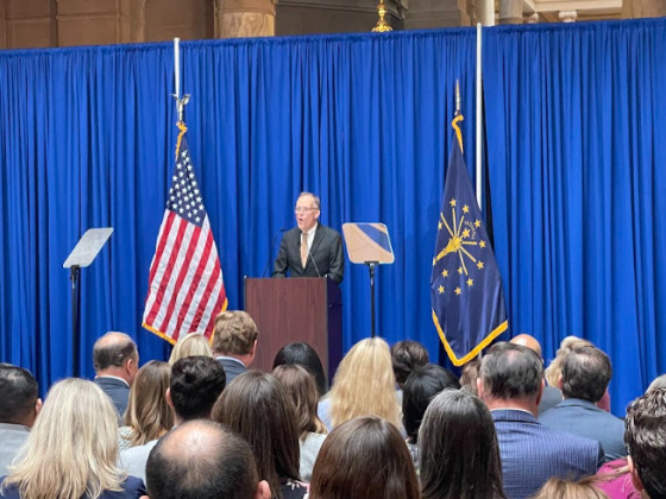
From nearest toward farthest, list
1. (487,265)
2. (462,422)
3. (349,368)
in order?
(462,422), (349,368), (487,265)

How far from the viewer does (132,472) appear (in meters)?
4.01

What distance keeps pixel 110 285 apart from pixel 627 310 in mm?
4271

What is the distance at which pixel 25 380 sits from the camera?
429 centimetres

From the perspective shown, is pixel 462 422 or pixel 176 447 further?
pixel 462 422

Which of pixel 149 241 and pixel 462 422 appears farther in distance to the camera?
pixel 149 241

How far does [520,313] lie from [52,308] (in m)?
3.95

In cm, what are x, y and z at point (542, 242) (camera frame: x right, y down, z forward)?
(164, -5, 983)

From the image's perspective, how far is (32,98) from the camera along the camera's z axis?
10.8m

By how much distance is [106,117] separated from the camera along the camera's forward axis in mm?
10702

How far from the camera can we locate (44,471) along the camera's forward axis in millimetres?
3468

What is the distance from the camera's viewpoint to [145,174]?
10.6 meters

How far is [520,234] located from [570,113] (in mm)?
1022

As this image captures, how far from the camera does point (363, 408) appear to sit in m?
5.01

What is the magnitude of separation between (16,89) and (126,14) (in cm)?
262

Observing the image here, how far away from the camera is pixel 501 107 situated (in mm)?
9893

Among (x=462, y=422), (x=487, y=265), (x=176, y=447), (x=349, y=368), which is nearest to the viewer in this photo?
(x=176, y=447)

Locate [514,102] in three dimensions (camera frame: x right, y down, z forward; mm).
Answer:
(1425, -1154, 9887)

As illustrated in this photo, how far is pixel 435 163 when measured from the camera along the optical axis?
1006cm

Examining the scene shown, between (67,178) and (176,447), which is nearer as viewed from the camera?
(176,447)

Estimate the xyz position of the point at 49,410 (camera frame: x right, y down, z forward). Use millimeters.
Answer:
(-826, 469, 3646)

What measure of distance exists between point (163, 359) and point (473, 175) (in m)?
3.04

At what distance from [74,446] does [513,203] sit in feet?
22.1
